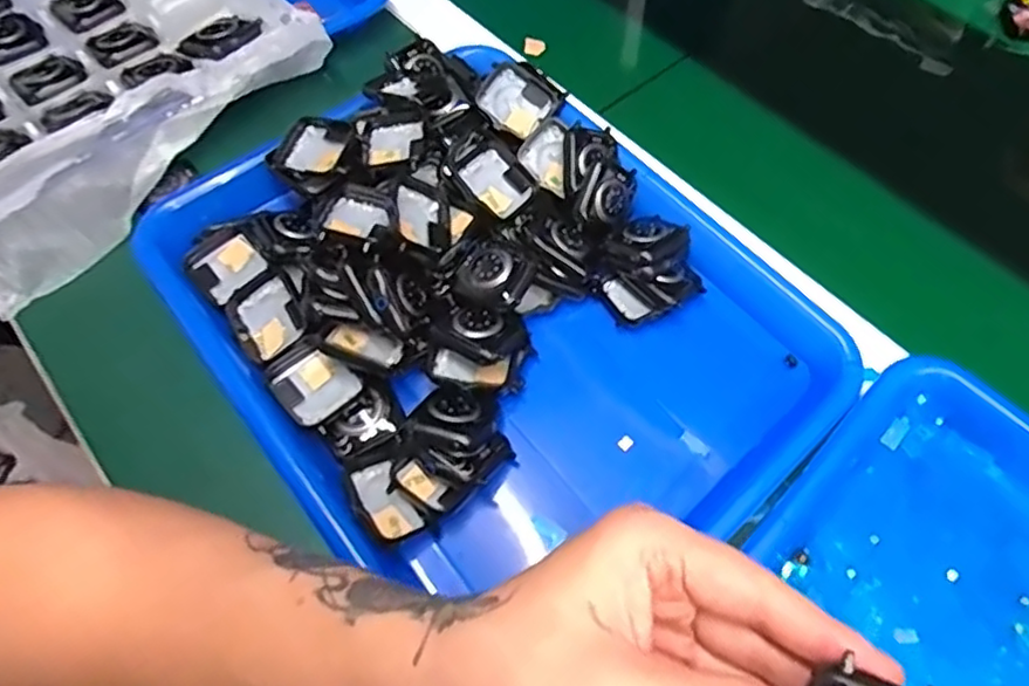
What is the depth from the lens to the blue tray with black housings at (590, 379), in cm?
37.4
